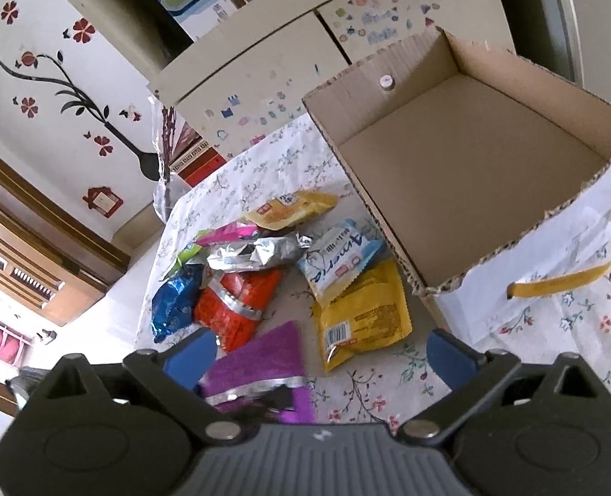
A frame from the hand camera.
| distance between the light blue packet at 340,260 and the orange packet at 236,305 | 98 millimetres |
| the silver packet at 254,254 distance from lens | 292 millimetres |
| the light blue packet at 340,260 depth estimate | 263 millimetres |
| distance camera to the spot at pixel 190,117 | 476 millimetres |
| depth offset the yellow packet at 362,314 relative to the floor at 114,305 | -1072 millimetres |
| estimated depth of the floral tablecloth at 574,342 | 150 millimetres |
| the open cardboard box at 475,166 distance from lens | 256 millimetres |
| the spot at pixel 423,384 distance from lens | 194 millimetres |
